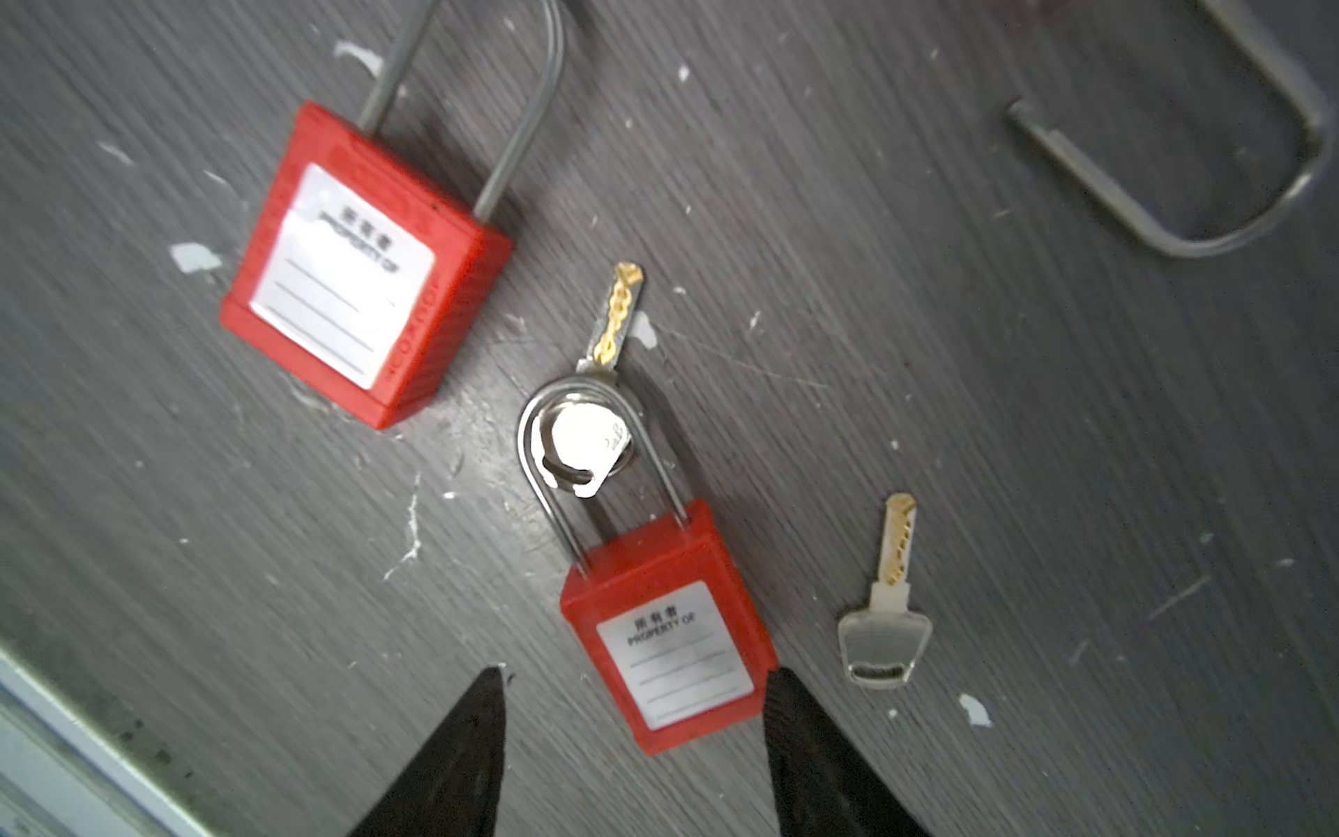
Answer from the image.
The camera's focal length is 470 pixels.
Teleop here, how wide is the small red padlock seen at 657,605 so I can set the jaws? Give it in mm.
It measures about 39 millimetres.
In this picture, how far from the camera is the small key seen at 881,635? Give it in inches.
It's roughly 4.9 inches from the lens.
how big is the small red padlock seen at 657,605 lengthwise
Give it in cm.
Somewhere around 8.7 centimetres.
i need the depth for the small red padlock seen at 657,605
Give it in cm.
That's 10.6 centimetres.
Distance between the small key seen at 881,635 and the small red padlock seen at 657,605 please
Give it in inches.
About 2.5 inches.
